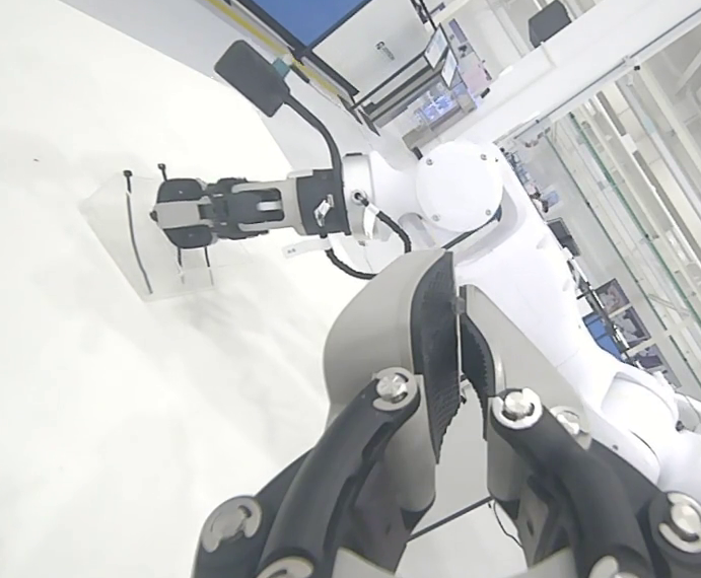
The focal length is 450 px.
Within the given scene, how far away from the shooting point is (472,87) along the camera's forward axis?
3.18 m

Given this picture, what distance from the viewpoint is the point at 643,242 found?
3949 mm

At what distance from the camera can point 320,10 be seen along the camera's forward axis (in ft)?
6.89

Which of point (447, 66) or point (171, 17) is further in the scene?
point (447, 66)

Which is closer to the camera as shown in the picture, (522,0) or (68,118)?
(68,118)

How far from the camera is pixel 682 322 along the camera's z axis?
387.7 centimetres

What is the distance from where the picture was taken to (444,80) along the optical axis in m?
2.72

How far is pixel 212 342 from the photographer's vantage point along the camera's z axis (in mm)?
417

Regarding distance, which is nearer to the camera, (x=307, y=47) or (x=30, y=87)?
(x=30, y=87)

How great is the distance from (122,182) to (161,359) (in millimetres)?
166

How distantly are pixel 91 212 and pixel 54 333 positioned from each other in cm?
11.0

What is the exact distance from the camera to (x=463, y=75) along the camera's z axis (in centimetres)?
313.6

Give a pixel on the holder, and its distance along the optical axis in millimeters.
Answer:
(139, 249), 414 millimeters

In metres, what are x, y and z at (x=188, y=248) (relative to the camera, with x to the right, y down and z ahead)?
(-0.138, -0.039, 0.450)

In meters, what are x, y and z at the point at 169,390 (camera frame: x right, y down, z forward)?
(-0.122, 0.071, 0.366)

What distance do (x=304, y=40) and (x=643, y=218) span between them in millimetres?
3557

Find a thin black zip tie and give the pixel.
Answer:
[454, 514]

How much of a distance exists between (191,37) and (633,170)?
395.6cm

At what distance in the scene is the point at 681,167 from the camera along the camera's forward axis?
3.51 m
